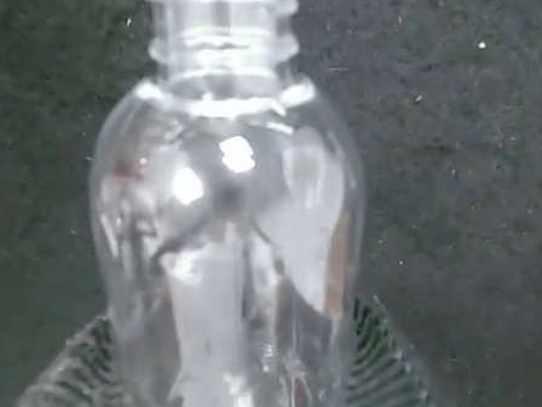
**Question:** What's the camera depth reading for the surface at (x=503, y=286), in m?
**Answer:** 0.185 meters

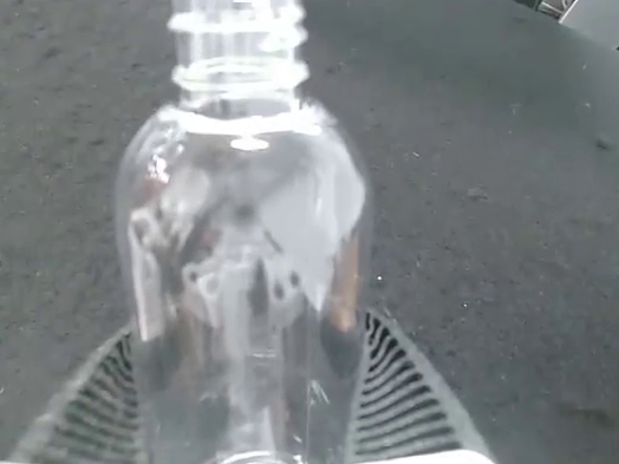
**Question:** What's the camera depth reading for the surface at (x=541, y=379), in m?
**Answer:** 0.245 meters

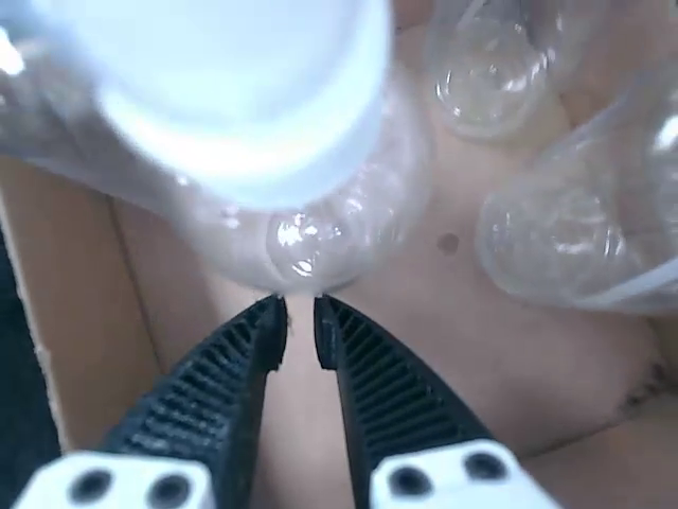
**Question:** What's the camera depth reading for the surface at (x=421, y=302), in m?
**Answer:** 0.150 meters

